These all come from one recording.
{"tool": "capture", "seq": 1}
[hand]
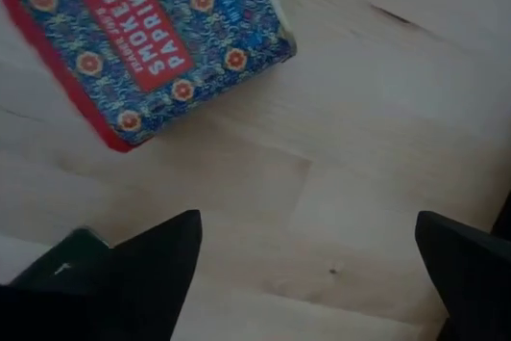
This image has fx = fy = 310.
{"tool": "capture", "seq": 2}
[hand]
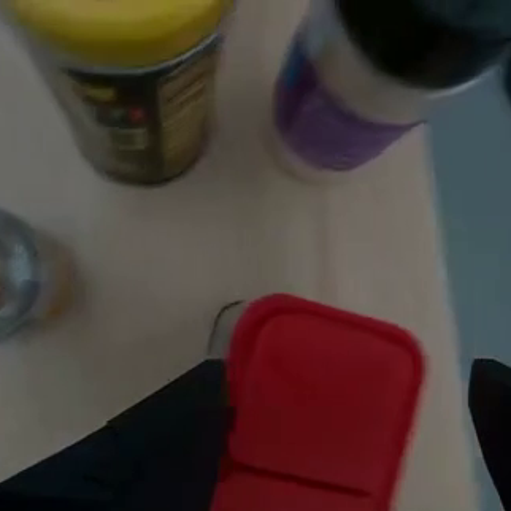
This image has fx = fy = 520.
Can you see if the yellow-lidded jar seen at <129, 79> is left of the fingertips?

yes

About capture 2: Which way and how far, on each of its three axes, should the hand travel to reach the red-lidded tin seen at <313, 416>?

0.8 cm to the left / 1.1 cm down / 0.1 cm forward

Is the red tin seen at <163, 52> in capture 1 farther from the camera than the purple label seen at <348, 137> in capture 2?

no

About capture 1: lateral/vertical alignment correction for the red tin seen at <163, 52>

5.1 cm to the left / 5.5 cm up

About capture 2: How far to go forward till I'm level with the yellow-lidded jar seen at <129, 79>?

1.1 cm

